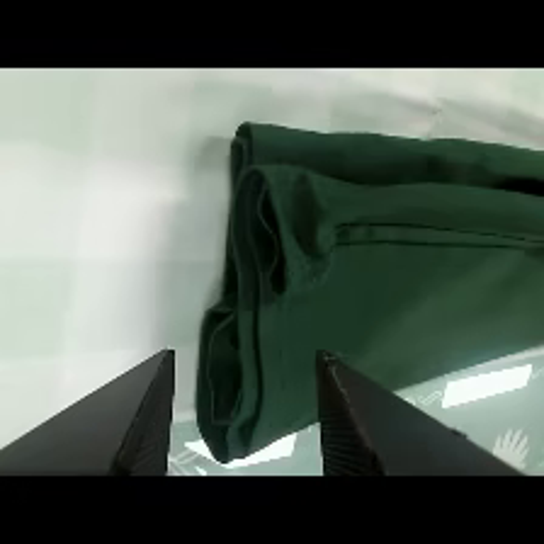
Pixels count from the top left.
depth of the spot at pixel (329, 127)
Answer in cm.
28.2cm
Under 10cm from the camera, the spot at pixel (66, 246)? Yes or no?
no
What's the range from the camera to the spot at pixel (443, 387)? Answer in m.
0.422m
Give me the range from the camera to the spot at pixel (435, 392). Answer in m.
0.418m
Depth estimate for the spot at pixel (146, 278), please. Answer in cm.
24.2cm
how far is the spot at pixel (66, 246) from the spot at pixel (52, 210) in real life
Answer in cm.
1.5cm
